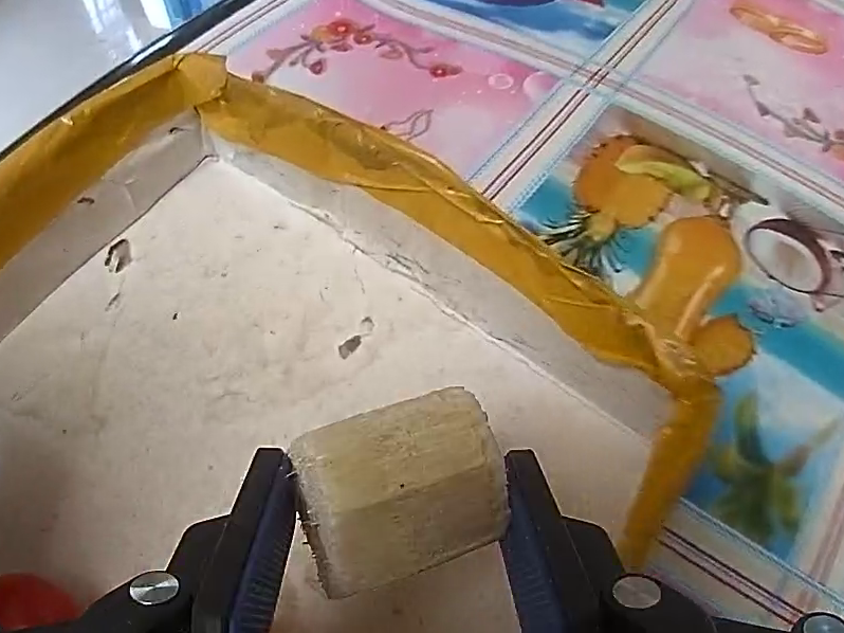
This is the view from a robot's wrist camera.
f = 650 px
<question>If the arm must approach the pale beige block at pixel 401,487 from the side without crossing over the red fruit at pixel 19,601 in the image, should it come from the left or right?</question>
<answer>Right</answer>
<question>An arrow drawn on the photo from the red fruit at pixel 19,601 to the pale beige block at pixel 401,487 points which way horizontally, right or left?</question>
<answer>Right</answer>
